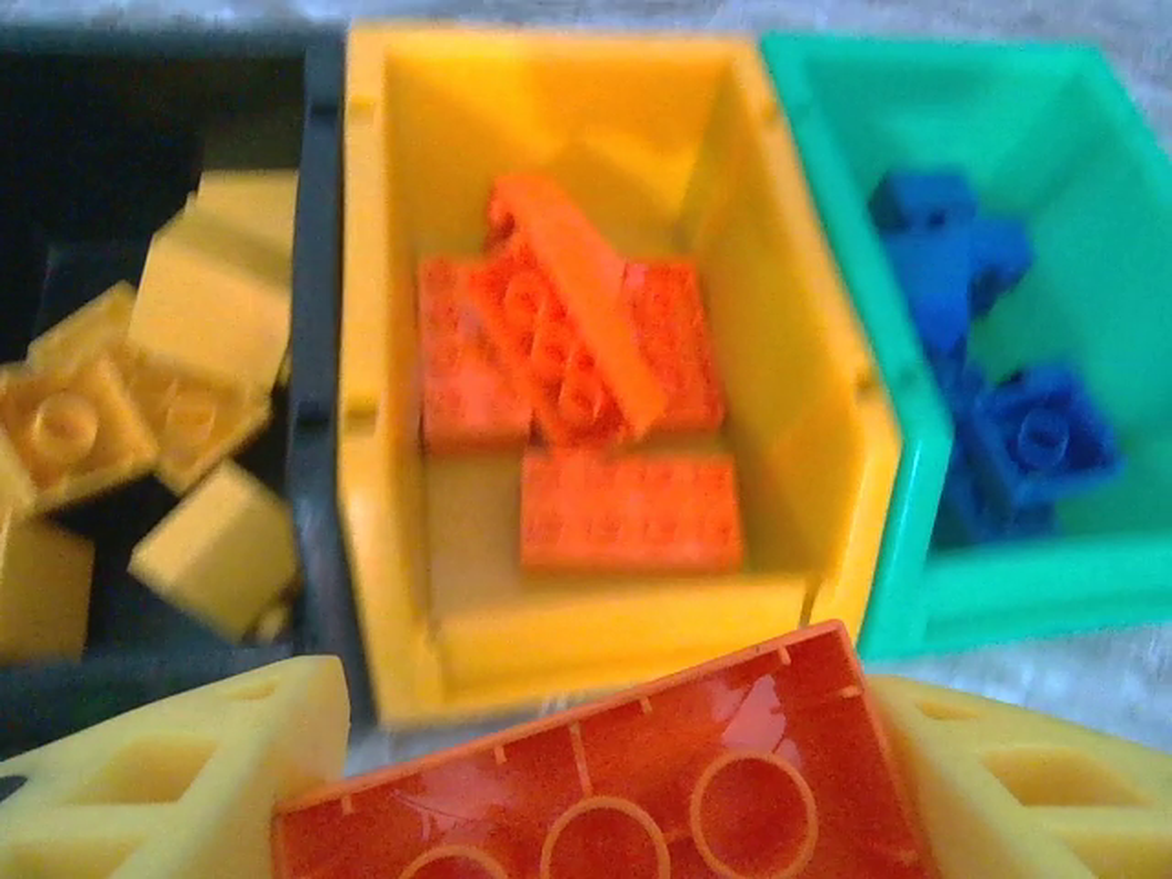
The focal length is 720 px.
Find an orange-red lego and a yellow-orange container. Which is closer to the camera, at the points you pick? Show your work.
Orange-red lego: at (735, 768), depth ≈ 7.2 cm
Yellow-orange container: at (661, 132), depth ≈ 23.1 cm
Compare the depths: 7.2 < 23.1
Closer to the camera: orange-red lego
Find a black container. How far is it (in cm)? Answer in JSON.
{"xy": [116, 118], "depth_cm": 20.4}
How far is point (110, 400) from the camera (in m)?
0.185
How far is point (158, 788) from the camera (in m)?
0.063
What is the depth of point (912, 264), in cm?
23.4
